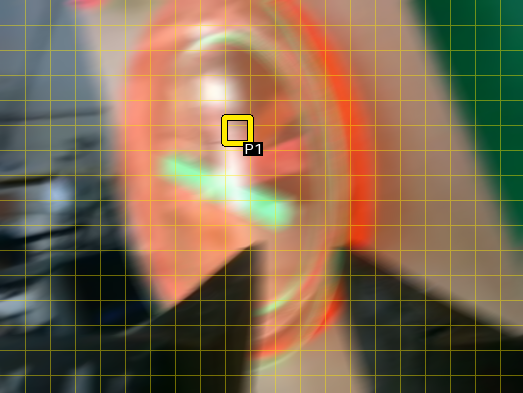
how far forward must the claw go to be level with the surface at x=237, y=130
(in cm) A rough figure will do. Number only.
6

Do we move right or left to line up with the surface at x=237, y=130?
left

